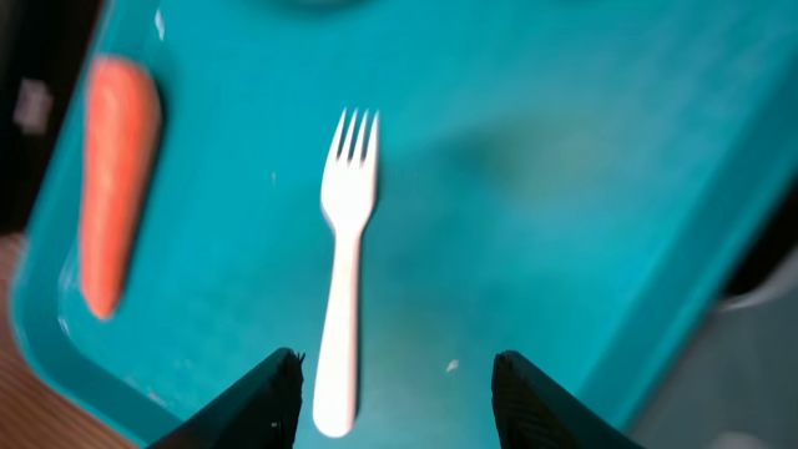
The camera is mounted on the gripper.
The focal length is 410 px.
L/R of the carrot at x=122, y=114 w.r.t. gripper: left
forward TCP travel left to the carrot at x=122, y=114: 0.119 m
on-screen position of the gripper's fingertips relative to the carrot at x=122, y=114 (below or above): below
